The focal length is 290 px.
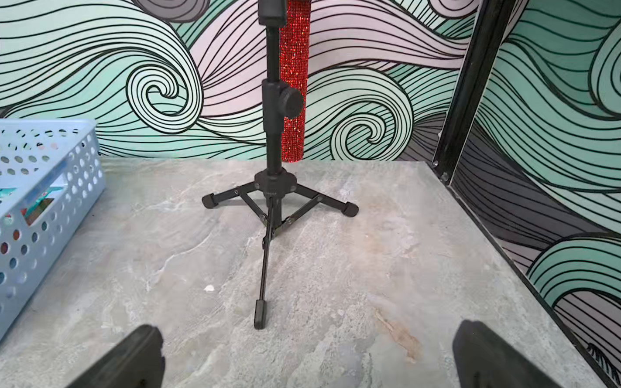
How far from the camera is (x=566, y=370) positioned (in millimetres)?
253

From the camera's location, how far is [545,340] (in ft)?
0.911

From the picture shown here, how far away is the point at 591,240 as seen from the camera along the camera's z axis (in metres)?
0.326

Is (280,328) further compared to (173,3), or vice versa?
(173,3)

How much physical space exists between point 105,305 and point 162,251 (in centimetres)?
7.6

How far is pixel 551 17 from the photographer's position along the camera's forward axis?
368mm

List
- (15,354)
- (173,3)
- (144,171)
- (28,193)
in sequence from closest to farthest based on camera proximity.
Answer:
(15,354) → (28,193) → (173,3) → (144,171)

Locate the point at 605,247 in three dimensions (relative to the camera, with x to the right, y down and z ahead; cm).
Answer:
(30.6, 5.3, 31.4)

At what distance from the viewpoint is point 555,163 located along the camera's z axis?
363 mm

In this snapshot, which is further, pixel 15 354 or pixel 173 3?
pixel 173 3

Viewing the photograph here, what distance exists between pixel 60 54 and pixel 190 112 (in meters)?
0.186

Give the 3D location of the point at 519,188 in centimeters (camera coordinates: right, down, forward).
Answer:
(28.1, -0.5, 40.8)

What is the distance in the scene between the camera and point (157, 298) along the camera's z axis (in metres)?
0.270

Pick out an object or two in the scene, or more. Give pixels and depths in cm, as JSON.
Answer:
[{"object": "light blue basket", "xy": [15, 260], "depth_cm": 24.1}, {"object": "black tripod", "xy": [272, 133], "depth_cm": 29.8}]

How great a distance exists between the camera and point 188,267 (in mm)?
306

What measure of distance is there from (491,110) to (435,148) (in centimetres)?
12.4

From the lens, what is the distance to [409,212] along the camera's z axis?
0.449m

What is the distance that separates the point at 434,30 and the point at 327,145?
0.231 m
